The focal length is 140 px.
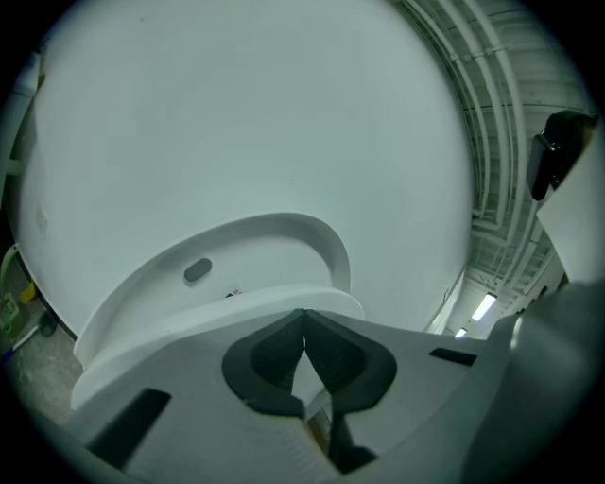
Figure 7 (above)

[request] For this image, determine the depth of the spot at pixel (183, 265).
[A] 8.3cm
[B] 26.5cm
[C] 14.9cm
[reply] C
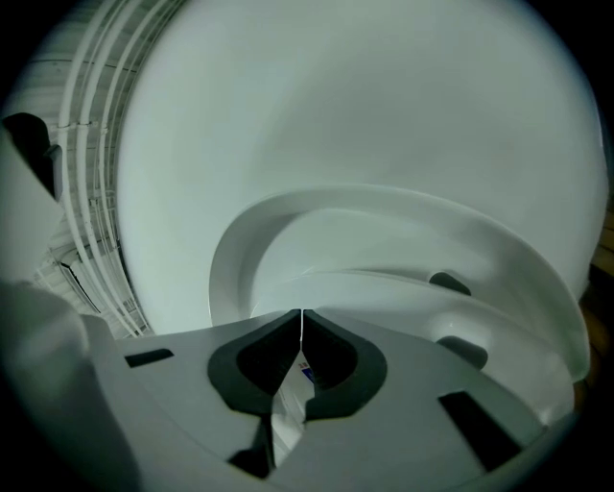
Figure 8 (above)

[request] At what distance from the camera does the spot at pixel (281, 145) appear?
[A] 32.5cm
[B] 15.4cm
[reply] B
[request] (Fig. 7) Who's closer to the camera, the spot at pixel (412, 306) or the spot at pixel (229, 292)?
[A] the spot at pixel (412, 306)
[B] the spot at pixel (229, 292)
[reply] B
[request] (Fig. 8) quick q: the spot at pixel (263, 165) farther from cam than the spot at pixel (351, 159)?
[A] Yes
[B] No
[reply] A
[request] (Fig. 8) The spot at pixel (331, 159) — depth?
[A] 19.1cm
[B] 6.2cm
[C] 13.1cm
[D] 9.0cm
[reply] C
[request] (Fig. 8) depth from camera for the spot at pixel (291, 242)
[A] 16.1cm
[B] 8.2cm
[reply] A
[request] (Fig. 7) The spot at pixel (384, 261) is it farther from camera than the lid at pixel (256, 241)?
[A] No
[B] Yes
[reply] B
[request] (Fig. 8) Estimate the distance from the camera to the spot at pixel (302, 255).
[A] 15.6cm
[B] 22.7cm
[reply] A
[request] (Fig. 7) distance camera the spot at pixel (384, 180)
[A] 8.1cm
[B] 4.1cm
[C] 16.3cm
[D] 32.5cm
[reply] D
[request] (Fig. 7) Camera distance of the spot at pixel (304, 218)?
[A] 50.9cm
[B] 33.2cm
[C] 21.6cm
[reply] C
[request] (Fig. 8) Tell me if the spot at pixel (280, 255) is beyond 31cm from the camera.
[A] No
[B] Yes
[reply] A
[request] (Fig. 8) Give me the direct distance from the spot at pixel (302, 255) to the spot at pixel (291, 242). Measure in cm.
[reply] 1.9cm
